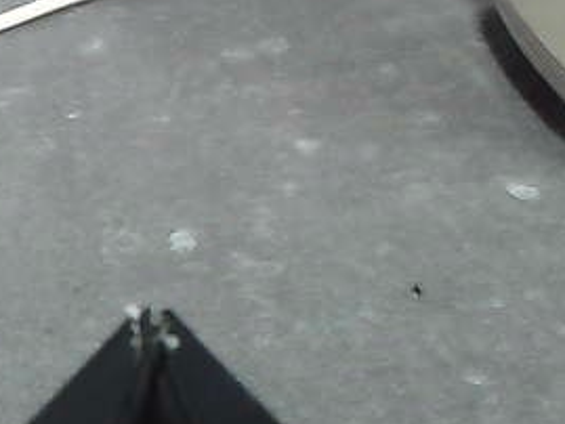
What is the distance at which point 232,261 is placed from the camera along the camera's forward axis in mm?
325

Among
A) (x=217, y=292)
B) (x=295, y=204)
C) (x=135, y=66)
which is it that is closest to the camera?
(x=217, y=292)

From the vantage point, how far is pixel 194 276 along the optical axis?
31.9 cm

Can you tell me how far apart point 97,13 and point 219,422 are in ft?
1.330

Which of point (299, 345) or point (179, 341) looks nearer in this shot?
point (179, 341)

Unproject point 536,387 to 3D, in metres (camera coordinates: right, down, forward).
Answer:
(0.071, 0.049, 0.287)

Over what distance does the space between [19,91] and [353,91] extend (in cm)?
14.7

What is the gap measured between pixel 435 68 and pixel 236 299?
17.3cm

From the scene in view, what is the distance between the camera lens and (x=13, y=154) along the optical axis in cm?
37.2

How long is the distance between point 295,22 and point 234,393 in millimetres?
378

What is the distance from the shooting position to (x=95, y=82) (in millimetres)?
418

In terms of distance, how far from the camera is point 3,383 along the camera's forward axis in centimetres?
27.8

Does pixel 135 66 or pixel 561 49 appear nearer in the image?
pixel 561 49

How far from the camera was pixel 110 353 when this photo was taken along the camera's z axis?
11.5 centimetres

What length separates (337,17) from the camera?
472 millimetres

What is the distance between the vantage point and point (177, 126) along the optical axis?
0.390 m

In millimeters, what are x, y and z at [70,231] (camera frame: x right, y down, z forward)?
(-75, 7, 335)
